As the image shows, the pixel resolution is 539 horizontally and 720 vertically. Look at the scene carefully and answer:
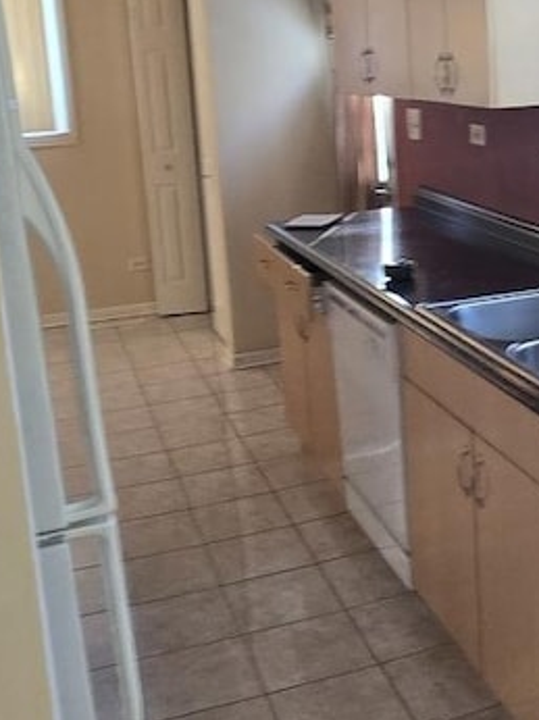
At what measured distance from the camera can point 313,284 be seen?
3.50 metres

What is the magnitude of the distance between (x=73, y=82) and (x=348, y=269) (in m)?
3.52

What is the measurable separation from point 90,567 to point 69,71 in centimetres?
355

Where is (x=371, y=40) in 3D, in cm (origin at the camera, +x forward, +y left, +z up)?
(372, -37, 115)

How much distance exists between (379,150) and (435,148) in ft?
2.89

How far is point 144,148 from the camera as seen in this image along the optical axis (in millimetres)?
6207

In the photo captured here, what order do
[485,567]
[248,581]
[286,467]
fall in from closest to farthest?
[485,567]
[248,581]
[286,467]

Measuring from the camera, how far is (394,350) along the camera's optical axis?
110 inches

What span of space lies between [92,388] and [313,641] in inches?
76.1

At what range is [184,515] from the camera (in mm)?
3836

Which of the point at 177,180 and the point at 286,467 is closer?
the point at 286,467

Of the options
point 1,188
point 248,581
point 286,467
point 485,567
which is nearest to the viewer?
point 1,188

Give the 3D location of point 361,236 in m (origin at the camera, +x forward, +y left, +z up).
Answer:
(3.78, -0.33, 0.45)

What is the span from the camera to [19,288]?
3.73 feet

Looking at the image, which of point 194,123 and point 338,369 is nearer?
point 338,369

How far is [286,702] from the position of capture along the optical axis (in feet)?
8.94

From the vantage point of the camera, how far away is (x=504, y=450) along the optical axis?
7.24 feet

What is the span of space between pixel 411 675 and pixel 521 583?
0.64m

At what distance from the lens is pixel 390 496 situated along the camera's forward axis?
3.07m

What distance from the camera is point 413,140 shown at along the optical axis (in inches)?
169

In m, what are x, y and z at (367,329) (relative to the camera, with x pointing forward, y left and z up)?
(2.98, -0.28, 0.09)

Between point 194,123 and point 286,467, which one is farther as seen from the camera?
point 194,123

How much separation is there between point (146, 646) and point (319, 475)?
3.60 ft
